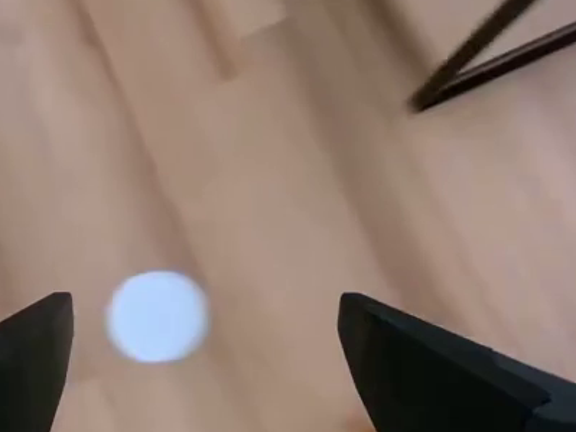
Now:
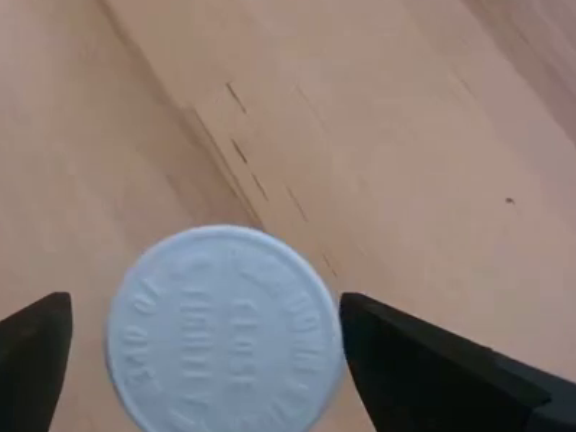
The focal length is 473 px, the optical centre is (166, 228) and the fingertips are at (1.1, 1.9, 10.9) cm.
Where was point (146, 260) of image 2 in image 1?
[131, 282]
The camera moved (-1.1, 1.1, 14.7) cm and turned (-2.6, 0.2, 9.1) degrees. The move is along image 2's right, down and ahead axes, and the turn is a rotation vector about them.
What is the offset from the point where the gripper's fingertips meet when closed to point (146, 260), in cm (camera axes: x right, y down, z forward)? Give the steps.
In image 1: (131, 282)
Lens distortion: small, but the parallax is too slight for a reliable depth
Depth: about 8.9 cm
Right of the camera = (x - centre x) * depth / focal length = (146 - 166) * 8.9 / 473 = -0.4 cm
Down from the camera = (y - centre y) * depth / focal length = (260 - 228) * 8.9 / 473 = 0.6 cm
From the fingertips = (right, down, depth) - fingertips = (-0.4, 0.6, 8.9) - (1.1, 1.9, 10.9) = (-1.5, -1.3, -2.0) cm
Between the fingers? no
